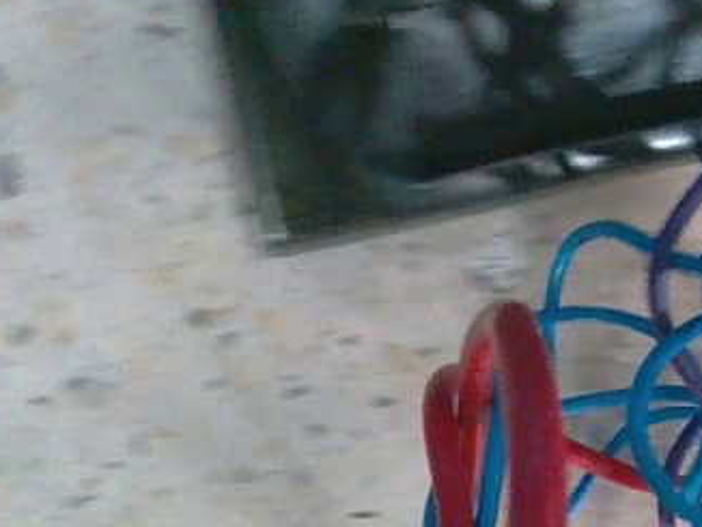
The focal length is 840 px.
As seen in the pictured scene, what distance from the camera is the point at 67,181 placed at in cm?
11.0

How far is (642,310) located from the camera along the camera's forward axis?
0.379 feet

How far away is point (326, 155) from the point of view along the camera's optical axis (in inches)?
3.00

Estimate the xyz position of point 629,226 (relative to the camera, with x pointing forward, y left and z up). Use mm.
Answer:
(114, -38, 5)

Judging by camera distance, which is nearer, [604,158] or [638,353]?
[604,158]

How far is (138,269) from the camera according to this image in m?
0.110

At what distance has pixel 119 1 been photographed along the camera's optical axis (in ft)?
0.371

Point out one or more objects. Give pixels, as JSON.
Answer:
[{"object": "cables", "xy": [543, 469]}]

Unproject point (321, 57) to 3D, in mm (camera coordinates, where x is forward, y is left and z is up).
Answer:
(72, 2, 17)

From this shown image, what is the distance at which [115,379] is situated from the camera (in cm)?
10.8

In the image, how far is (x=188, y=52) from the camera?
0.372ft

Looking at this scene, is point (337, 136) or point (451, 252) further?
point (451, 252)

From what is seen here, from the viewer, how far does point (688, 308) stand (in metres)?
0.115

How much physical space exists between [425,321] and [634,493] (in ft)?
0.126

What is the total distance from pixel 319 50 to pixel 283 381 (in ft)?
0.167

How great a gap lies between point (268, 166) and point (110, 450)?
0.167 ft

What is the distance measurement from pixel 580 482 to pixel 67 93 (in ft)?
0.279
